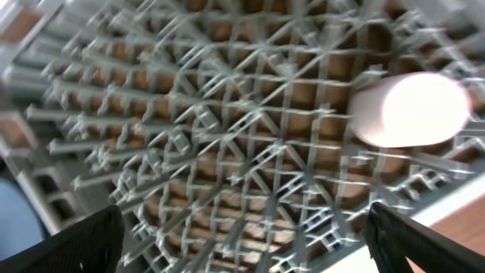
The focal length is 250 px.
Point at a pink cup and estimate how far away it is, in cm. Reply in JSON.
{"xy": [409, 108], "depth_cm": 18.9}
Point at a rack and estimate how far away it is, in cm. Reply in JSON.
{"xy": [190, 152], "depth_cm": 33.1}
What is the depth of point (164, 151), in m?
0.34
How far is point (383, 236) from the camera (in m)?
0.09
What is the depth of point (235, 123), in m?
0.32
